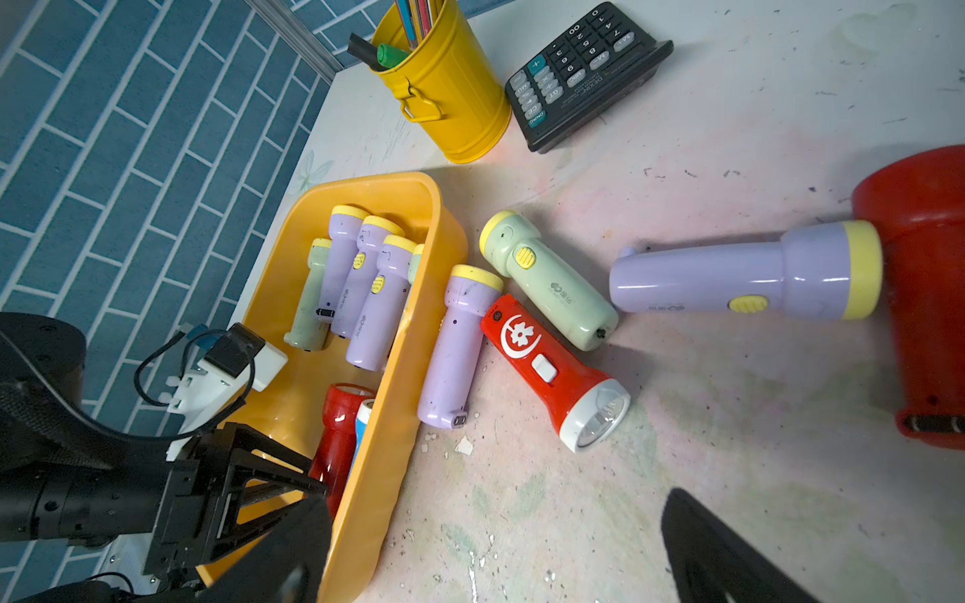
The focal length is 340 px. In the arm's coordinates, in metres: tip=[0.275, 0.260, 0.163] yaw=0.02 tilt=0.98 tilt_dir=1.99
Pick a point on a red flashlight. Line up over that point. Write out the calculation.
Red flashlight: pixel (584, 398)
Spot straight below the gripper: (611, 487)
Offset right in the picture ≈ 0.002 m
Offset up in the picture ≈ 0.044 m
Picture right, in the arm's axes = (cos(yaw), sin(yaw)) = (cos(0.02), sin(0.02)) = (1.000, 0.020)
Picture up, in the arm's axes = (-sin(yaw), cos(yaw)) = (-0.020, 1.000)
Move = offset right × picture right + offset up × picture up = 0.002 × (1.000, 0.020) + 0.044 × (-0.020, 1.000) = (0.001, 0.044) m
New position = tip + move = (0.275, 0.260) + (0.001, 0.044) = (0.276, 0.304) m
Distance to move = √(0.001² + 0.044²) = 0.044 m
Lined up already (within 0.02 m)? 0.044 ≥ 0.02, so no
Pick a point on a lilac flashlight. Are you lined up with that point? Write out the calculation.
Lilac flashlight: pixel (474, 290)
Spot straight below the gripper: (611, 487)
Offset right in the picture ≈ -0.077 m
Offset up in the picture ≈ 0.131 m
Picture right, in the arm's axes = (cos(yaw), sin(yaw)) = (cos(0.02), sin(0.02)) = (1.000, 0.020)
Picture up, in the arm's axes = (-sin(yaw), cos(yaw)) = (-0.020, 1.000)
Move = offset right × picture right + offset up × picture up = -0.077 × (1.000, 0.020) + 0.131 × (-0.020, 1.000) = (-0.080, 0.129) m
New position = tip + move = (0.275, 0.260) + (-0.080, 0.129) = (0.195, 0.389) m
Distance to move = √((-0.080)² + 0.129²) = 0.152 m
Lined up (within 0.02 m)? 0.152 ≥ 0.02, so no
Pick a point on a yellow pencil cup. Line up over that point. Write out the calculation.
Yellow pencil cup: pixel (444, 84)
Spot straight below the gripper: (611, 487)
Offset right in the picture ≈ -0.083 m
Offset up in the picture ≈ 0.301 m
Picture right, in the arm's axes = (cos(yaw), sin(yaw)) = (cos(0.02), sin(0.02)) = (1.000, 0.020)
Picture up, in the arm's axes = (-sin(yaw), cos(yaw)) = (-0.020, 1.000)
Move = offset right × picture right + offset up × picture up = -0.083 × (1.000, 0.020) + 0.301 × (-0.020, 1.000) = (-0.089, 0.299) m
New position = tip + move = (0.275, 0.260) + (-0.089, 0.299) = (0.186, 0.559) m
Distance to move = √((-0.089)² + 0.299²) = 0.312 m
Lined up already (within 0.02 m)? 0.312 ≥ 0.02, so no
